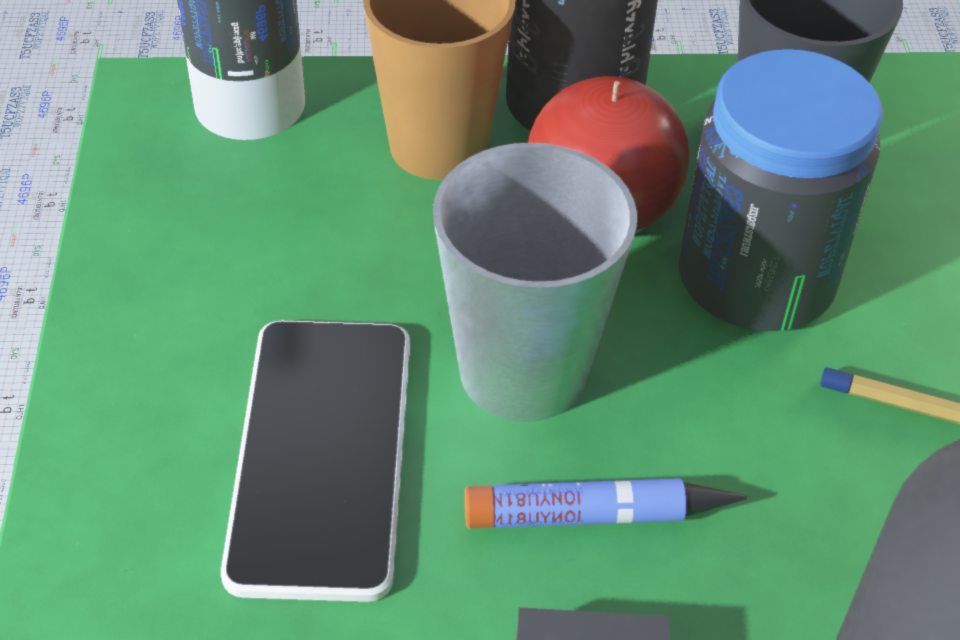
The jar at 779,188 has a depth from the camera of 63.0cm.
The distance from the camera to pixel 528,227 is 66.1cm.
The estimated depth of the marker at 590,502 from the camera is 61.8cm.
The range from the camera to pixel 177,307 is 70.6cm.
Straight-line distance, the jar at 779,188 to the marker at 590,502: 15.6cm.
Seen from the camera, the cup at 438,78 lies at a depth of 70.6cm.
The depth at pixel 599,0 is 71.9cm.
The distance separating the cup at 438,78 and pixel 293,285 is roughly 12.2cm.
